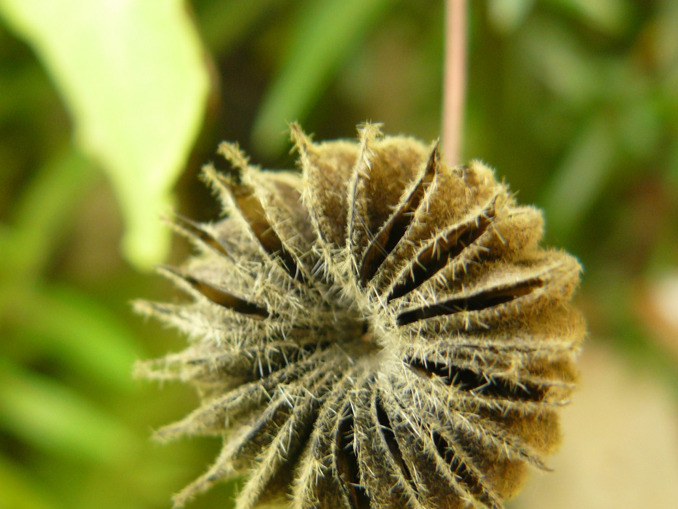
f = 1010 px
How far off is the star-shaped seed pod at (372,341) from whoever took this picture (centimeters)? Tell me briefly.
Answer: Depth: 4.9 cm.
